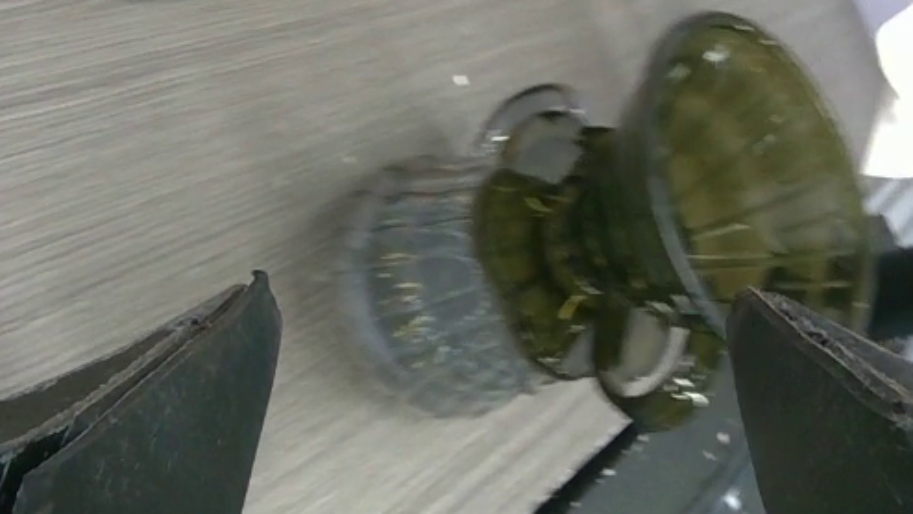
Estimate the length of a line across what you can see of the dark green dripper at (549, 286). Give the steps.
Actual span ≈ 18.2 cm
Endpoints: (384, 374), (838, 133)
Span in the image = sqrt((838 - 384)^2 + (374 - 133)^2) = 514 px
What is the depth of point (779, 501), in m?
0.119
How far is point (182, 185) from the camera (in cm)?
29.0
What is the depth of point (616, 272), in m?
0.217
